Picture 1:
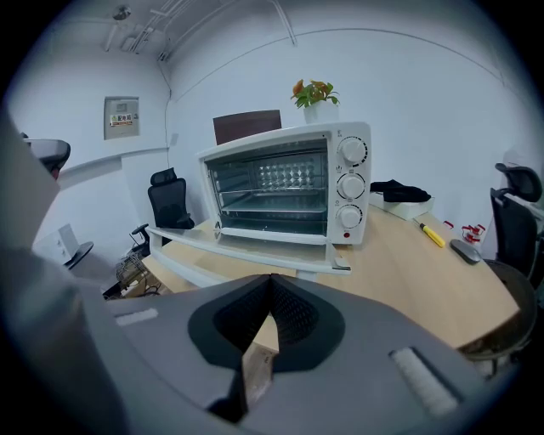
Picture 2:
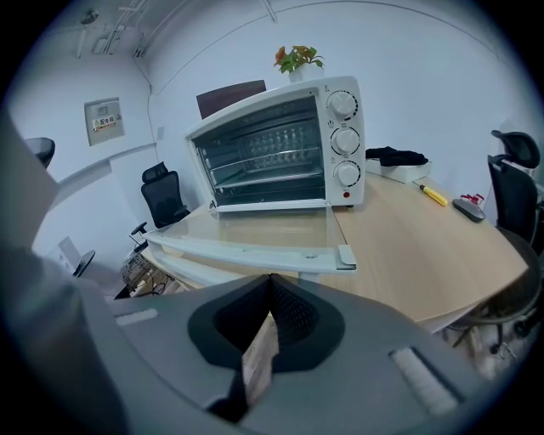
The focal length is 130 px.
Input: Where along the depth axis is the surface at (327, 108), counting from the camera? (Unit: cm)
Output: 17.4
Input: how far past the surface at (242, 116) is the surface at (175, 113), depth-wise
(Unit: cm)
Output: 85.2
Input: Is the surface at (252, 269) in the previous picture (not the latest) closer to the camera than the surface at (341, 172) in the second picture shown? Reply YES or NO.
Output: NO
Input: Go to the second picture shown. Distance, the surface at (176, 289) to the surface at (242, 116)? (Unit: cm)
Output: 153.1
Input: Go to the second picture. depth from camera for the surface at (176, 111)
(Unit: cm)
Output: 107.1
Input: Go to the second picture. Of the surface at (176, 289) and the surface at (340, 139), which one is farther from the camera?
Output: surface at (176, 289)
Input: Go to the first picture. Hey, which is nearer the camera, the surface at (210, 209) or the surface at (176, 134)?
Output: surface at (210, 209)
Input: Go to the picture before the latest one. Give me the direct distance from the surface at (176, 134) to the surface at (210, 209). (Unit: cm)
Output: 192.5
